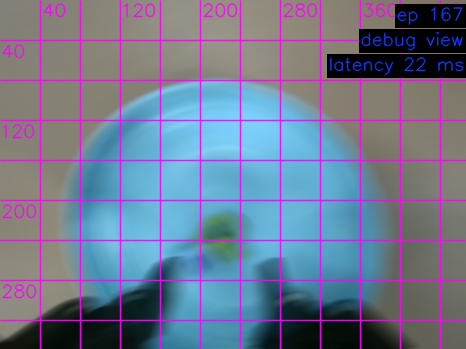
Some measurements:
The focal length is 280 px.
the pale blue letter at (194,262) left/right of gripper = left
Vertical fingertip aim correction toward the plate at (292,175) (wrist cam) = up
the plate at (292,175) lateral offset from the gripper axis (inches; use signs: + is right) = 2
